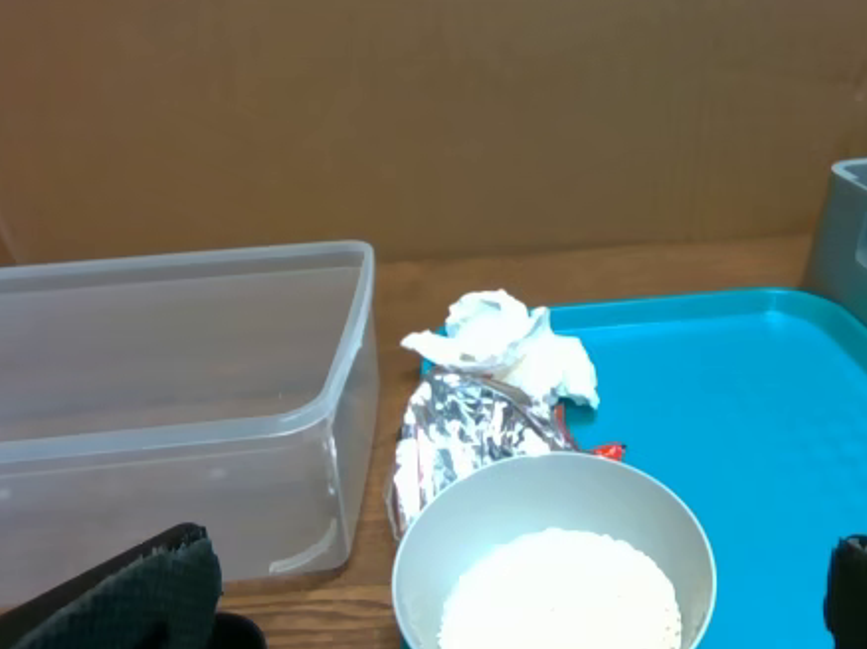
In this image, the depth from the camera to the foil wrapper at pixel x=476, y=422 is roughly 325 mm.
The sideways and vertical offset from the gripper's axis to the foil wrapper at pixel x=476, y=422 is 25 mm to the left and 112 mm down.
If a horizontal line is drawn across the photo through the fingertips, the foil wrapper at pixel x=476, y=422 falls above it.
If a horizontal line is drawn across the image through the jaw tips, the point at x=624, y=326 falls above it.
